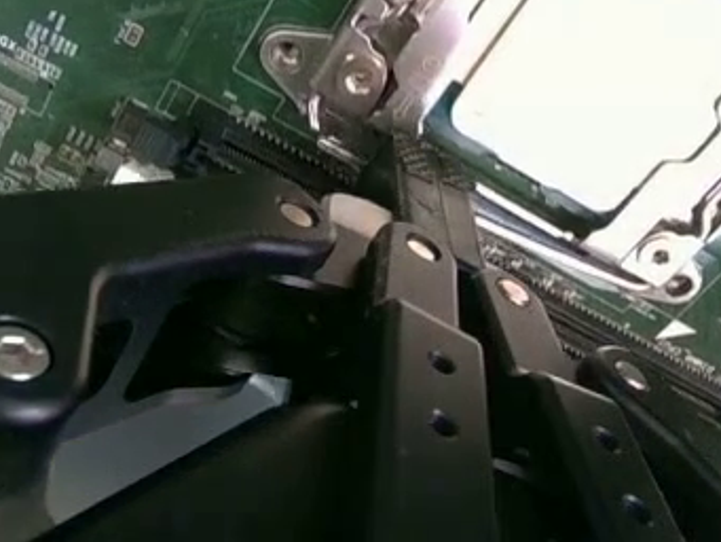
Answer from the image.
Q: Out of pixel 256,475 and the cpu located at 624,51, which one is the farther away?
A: the cpu located at 624,51
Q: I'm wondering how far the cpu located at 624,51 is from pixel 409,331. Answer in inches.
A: 2.9 inches
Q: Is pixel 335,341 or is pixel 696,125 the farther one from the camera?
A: pixel 696,125
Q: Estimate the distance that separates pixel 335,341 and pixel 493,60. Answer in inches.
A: 2.3 inches
